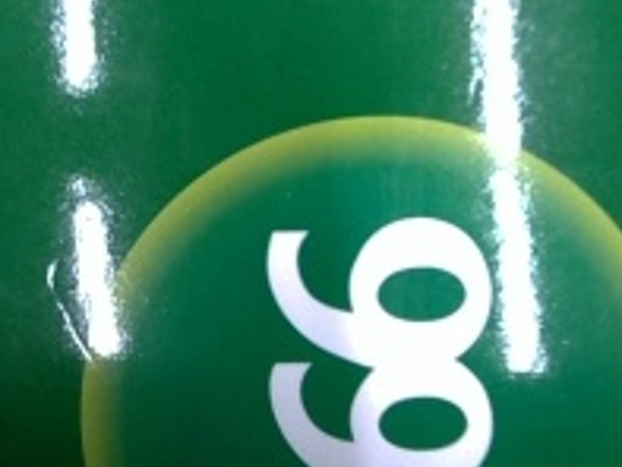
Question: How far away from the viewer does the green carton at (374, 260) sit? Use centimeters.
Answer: Roughly 6.5 cm

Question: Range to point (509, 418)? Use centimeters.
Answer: Roughly 6.8 cm

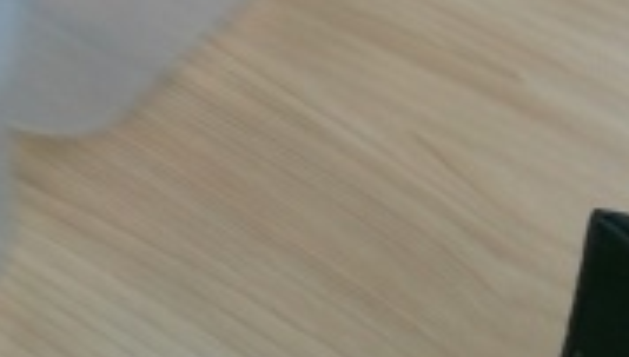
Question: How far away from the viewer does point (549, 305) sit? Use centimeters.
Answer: Roughly 27.8 cm

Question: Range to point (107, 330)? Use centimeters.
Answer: Roughly 22.7 cm

